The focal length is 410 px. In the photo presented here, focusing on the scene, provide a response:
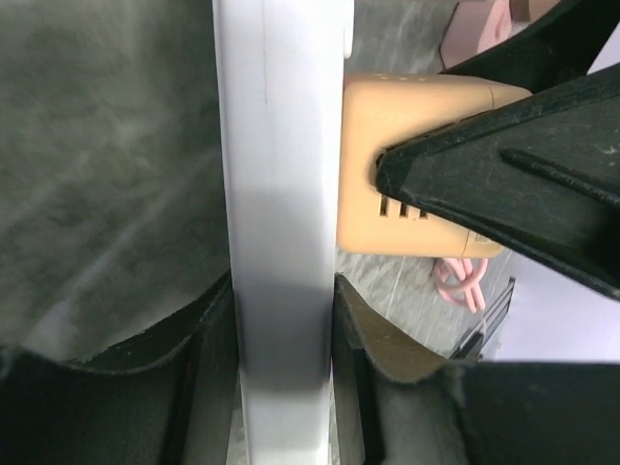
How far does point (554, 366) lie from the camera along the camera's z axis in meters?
0.03

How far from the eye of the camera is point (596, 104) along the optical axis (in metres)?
0.10

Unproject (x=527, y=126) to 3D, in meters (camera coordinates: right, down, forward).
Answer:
(0.058, -0.028, 0.109)

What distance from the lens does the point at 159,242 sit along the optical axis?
0.15m

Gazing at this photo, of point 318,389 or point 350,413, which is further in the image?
point 318,389

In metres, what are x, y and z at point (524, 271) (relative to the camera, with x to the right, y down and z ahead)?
(0.391, 0.072, 0.748)

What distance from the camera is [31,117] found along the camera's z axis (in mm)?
109

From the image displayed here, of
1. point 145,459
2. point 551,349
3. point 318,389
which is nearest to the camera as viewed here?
point 145,459

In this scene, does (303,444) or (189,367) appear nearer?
(189,367)

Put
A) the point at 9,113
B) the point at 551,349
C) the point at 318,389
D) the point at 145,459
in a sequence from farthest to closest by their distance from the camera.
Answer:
the point at 551,349, the point at 318,389, the point at 9,113, the point at 145,459

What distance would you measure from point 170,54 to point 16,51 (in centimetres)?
4.5

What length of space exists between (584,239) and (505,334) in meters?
0.78

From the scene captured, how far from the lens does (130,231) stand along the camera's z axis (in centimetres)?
14.1

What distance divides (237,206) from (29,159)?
60 mm

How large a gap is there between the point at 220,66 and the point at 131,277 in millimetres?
85

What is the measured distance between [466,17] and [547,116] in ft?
0.69

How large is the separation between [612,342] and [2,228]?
846 millimetres

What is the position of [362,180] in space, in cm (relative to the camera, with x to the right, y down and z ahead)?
(1.6, -1.6, 12.7)

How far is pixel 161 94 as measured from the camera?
13.6 centimetres

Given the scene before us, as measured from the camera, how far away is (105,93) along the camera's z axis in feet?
0.40

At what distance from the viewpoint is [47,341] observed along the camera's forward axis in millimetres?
128

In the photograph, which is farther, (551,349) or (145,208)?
(551,349)

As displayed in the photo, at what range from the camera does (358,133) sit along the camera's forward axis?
0.12 m
